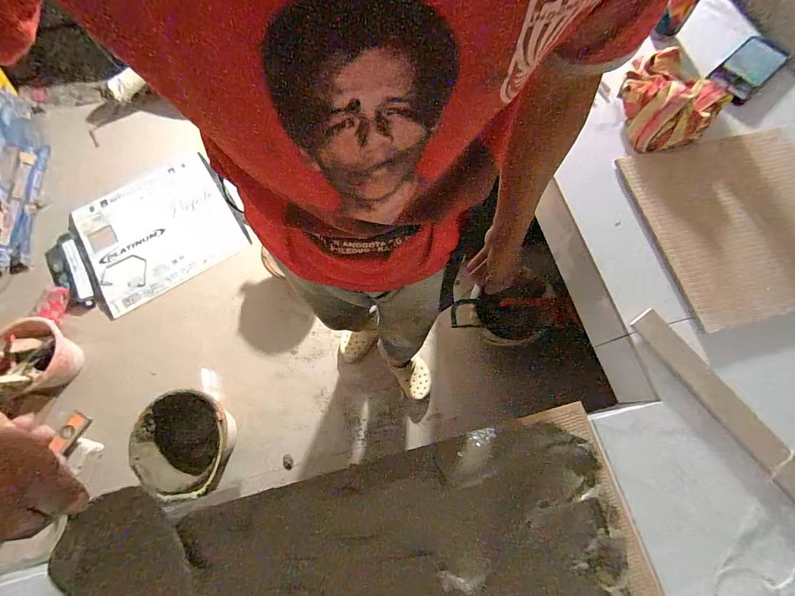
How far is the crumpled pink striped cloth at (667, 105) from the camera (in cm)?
58.5
